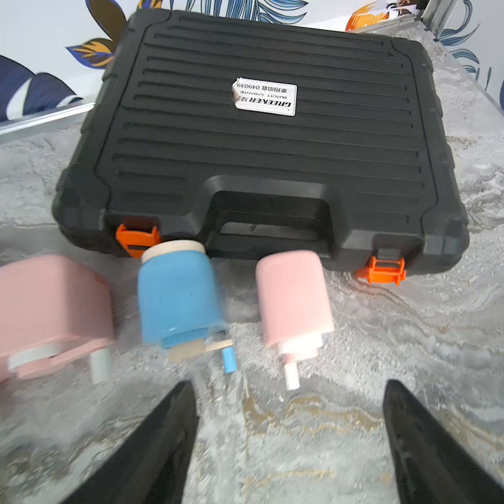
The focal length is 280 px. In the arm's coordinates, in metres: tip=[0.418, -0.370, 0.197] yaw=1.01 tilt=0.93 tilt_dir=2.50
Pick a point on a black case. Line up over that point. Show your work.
Black case: at (340, 174)
Where the gripper would land: (271, 390)
Offset right in the image ≈ 0.055 m
Offset up in the image ≈ 0.166 m
Image right, in the arm's axes = (cos(yaw), sin(yaw)) = (cos(1.01), sin(1.01)) = (0.532, 0.847)
Image up, in the arm's axes = (-sin(yaw), cos(yaw)) = (-0.847, 0.532)
Move = offset right × image right + offset up × image up = 0.055 × (0.532, 0.847) + 0.166 × (-0.847, 0.532) = (-0.111, 0.135) m
New position = tip + move = (0.418, -0.370) + (-0.111, 0.135) = (0.307, -0.235) m
Distance to move = √((-0.111)² + 0.135²) = 0.175 m
Lined up before the move (within 0.02 m)? 0.175 ≥ 0.02, so no
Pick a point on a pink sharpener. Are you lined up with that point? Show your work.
Pink sharpener: at (292, 291)
Where the gripper would land: (271, 390)
Offset right in the image ≈ 0.012 m
Offset up in the image ≈ 0.064 m
Image right, in the arm's axes = (cos(yaw), sin(yaw)) = (cos(1.01), sin(1.01)) = (0.532, 0.847)
Image up, in the arm's axes = (-sin(yaw), cos(yaw)) = (-0.847, 0.532)
Move = offset right × image right + offset up × image up = 0.012 × (0.532, 0.847) + 0.064 × (-0.847, 0.532) = (-0.048, 0.044) m
New position = tip + move = (0.418, -0.370) + (-0.048, 0.044) = (0.370, -0.326) m
Distance to move = √((-0.048)² + 0.044²) = 0.065 m
Lined up (within 0.02 m)? 0.065 ≥ 0.02, so no
